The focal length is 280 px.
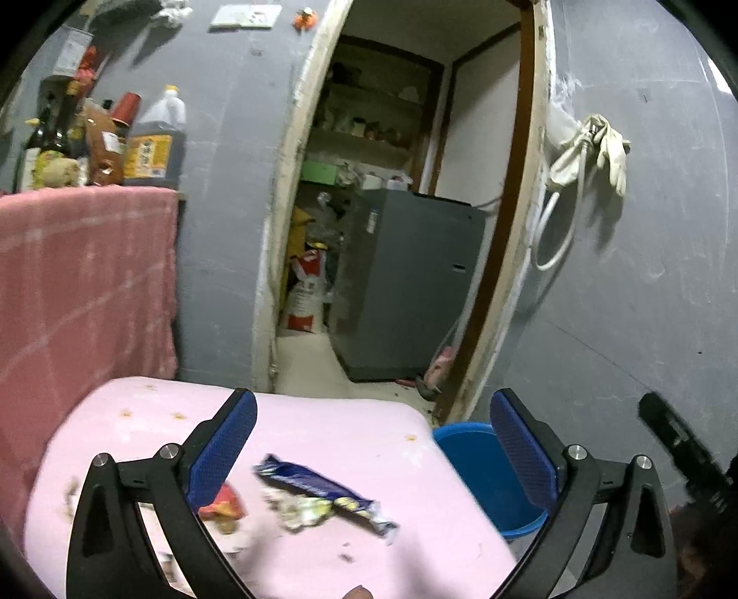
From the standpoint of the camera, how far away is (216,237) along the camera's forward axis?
0.57 meters

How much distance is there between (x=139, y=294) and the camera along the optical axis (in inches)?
14.27

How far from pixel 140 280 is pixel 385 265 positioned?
0.86 meters

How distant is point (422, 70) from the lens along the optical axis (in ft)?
5.04

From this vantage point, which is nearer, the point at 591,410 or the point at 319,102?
the point at 591,410

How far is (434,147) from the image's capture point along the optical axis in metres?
1.69

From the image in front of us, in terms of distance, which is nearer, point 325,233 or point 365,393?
point 365,393

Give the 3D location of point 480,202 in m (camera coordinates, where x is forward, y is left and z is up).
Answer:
(1.243, -0.539, 0.526)

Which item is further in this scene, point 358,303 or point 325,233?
point 325,233

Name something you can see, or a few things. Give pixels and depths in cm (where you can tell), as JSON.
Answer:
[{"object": "orange-red scrap", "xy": [222, 505], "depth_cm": 16.1}, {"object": "grey cabinet", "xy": [406, 281], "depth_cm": 113.7}, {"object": "crumpled pale scrap", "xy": [300, 509], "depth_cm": 17.9}, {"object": "dark blue wrapper", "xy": [318, 489], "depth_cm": 20.0}, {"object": "red-checked cloth", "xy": [83, 286]}]

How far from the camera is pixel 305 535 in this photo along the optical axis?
17.2cm

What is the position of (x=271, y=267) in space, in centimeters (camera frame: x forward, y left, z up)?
(64.3, 23.6, 10.4)

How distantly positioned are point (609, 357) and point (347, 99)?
6.709 ft

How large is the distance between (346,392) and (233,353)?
2.051 feet

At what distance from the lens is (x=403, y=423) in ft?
1.11

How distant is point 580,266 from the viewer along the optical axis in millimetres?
680

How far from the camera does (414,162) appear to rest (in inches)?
70.58

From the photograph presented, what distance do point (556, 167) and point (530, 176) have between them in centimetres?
13.7
